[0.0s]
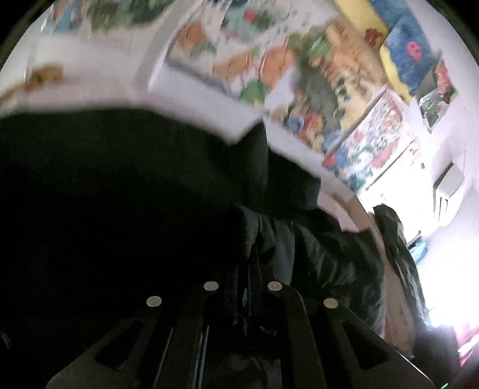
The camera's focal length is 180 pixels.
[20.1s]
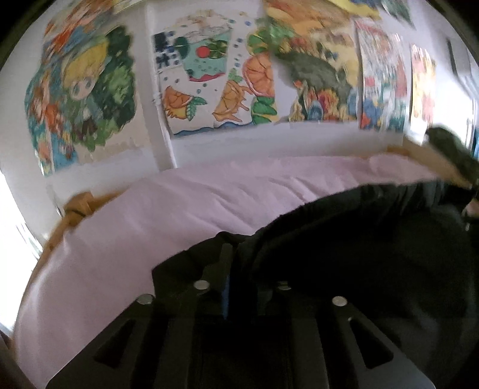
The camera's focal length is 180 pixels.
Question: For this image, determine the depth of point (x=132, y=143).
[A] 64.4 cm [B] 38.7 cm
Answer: B

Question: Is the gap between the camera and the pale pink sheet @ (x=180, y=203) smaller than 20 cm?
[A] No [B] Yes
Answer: A

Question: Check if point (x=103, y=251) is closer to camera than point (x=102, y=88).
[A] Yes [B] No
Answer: A

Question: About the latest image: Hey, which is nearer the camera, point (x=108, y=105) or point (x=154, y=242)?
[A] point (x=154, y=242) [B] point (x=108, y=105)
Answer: A

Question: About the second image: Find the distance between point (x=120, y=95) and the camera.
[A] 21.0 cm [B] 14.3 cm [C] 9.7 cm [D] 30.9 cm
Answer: D

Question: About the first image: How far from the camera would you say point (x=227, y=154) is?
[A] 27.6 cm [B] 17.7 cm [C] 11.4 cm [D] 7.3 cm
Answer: A

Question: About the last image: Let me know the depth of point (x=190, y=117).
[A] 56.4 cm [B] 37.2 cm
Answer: B

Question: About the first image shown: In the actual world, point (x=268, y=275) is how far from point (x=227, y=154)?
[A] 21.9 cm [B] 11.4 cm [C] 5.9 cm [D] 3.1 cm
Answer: A

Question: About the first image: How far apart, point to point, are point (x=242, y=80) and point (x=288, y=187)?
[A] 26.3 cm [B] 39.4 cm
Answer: A

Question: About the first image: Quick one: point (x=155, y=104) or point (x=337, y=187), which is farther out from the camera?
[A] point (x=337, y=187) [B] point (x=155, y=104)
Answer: A

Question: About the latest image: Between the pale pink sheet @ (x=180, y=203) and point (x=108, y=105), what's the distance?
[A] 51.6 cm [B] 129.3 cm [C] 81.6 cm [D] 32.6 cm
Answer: D

